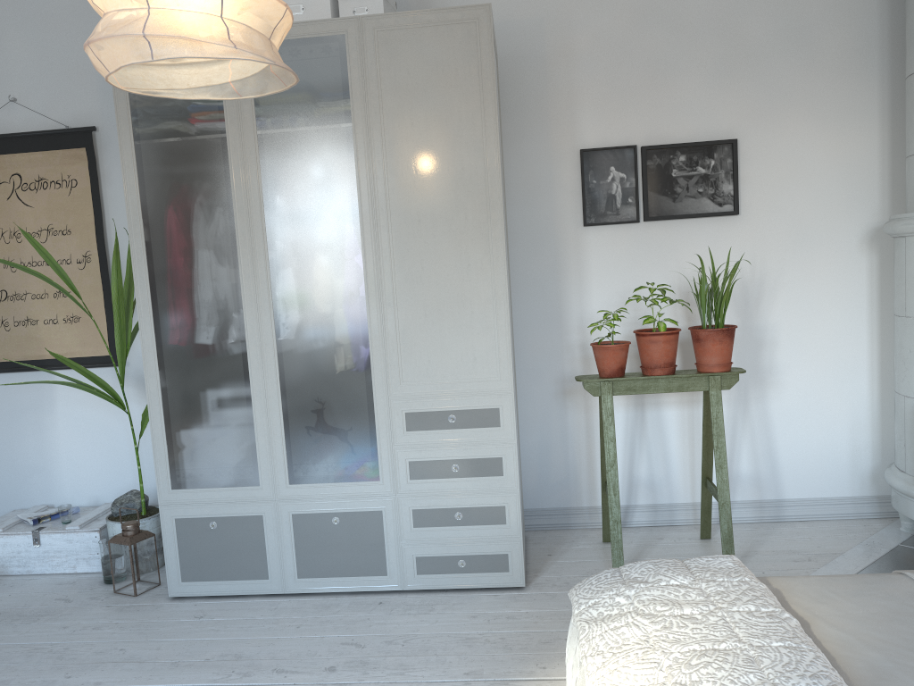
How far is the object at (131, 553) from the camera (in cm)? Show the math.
Edge pixels: (137, 518), (137, 596)
Actual size ~ 32.5 cm
Apparent size = 596 - 518 = 78 px
Focal length ~ 790 px
Depth = focal length * actual size / apparent size = 790 * 32.5 / 78 = 329.2 cm
